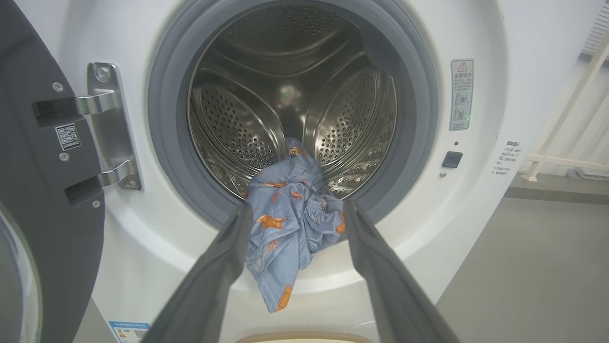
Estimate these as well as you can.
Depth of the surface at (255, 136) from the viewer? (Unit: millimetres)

That's 649 mm.

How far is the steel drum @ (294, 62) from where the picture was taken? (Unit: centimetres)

I'd estimate 55.0 cm.

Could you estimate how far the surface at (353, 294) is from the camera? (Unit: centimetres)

About 40.0 cm from the camera.

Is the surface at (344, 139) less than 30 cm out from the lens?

Nope.

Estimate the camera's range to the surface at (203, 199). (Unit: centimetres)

It's about 30.2 cm away.

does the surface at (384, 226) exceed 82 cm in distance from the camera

Nope.

